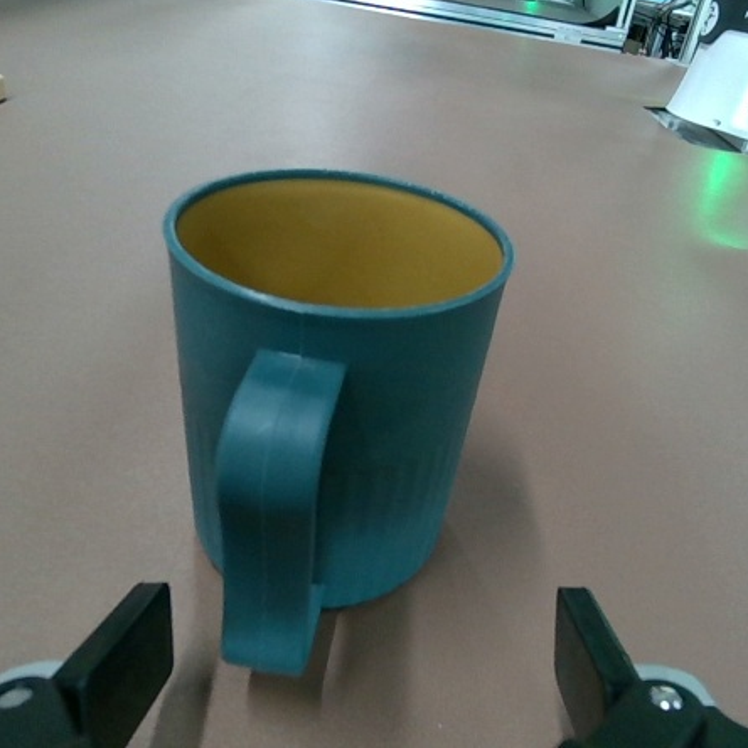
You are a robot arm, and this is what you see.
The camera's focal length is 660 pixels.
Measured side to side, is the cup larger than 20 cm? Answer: nope
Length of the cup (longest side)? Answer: 11.7 cm
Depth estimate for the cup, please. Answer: 13.0 cm
